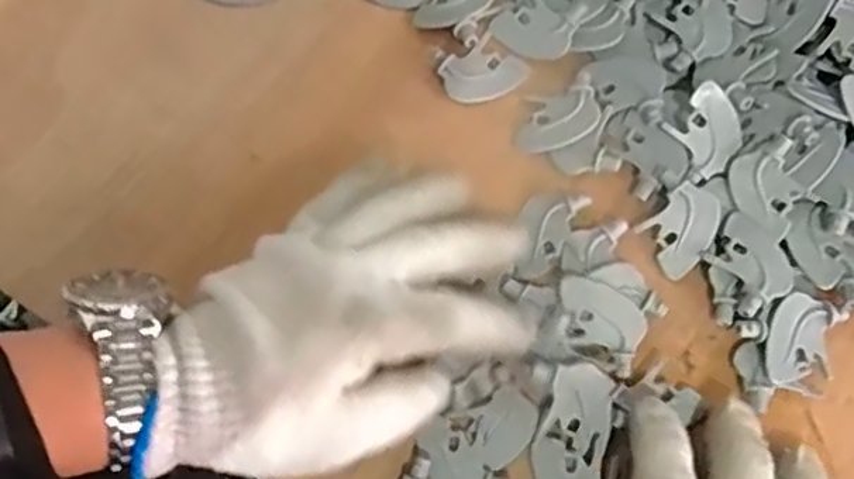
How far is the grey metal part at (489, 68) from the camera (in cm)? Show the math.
Edge pixels: (450, 98), (515, 56)
Real size ~ 4.0 cm
Size in pixels = sqrt((515 - 450)**2 + (98 - 56)**2) = 77 px
Focal length ~ 840 px
Distance = focal length * real size / size in pixels = 840 * 4.0 / 77 = 43.6 cm
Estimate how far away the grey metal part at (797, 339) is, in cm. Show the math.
Edge pixels: (809, 295), (778, 386)
Real size ~ 4.3 cm
Size in pixels = sqrt((809 - 778)**2 + (386 - 295)**2) = 96 px
Distance = focal length * real size / size in pixels = 840 * 4.3 / 96 = 37.6 cm
